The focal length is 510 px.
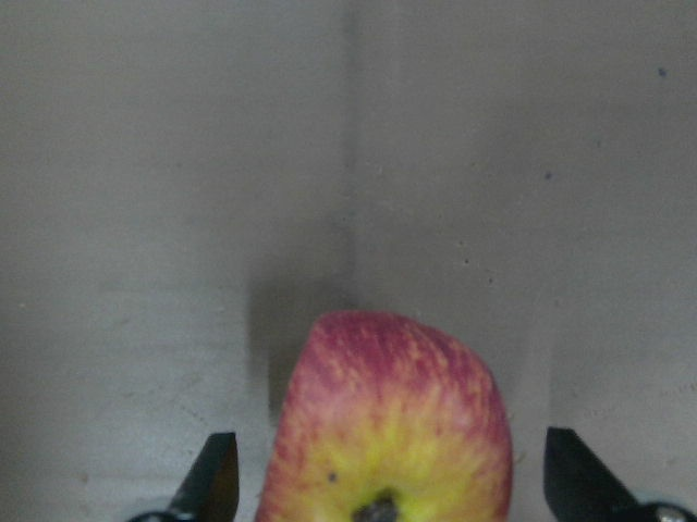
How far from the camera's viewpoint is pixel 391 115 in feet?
0.515

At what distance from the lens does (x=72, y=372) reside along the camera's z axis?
16.2 cm

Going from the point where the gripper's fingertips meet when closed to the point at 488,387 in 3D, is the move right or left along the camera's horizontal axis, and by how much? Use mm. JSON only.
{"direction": "right", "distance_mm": 18}

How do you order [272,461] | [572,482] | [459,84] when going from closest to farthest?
[272,461] < [572,482] < [459,84]

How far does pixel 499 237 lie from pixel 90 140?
5.16 inches

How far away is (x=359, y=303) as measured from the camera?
16.0 centimetres

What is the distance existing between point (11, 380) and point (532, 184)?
0.177m

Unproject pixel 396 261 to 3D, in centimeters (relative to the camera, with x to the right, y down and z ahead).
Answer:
(1.5, 0.0, 15.9)

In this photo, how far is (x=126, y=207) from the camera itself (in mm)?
159

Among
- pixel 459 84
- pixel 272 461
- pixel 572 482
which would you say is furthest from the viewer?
pixel 459 84

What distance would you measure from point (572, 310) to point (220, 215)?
0.376ft

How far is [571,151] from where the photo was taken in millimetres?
157

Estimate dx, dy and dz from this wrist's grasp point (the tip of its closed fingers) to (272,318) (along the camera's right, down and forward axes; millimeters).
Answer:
(-36, -40, 0)

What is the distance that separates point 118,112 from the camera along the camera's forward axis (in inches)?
6.19

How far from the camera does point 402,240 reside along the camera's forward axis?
0.521 ft

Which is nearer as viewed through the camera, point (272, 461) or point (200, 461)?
point (272, 461)

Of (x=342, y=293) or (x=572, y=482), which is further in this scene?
(x=342, y=293)

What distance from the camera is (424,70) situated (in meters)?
0.156

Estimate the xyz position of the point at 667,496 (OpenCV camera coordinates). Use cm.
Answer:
(10.3, 7.7, 16.3)

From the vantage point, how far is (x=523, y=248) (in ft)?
0.521

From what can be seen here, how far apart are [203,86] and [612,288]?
0.143m

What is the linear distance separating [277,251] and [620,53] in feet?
0.403

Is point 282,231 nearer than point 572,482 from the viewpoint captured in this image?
No

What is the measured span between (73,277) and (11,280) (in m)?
0.020

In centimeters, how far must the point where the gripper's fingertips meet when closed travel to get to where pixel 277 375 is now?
4.1

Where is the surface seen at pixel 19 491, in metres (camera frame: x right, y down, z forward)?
(-0.109, 0.075, 0.164)
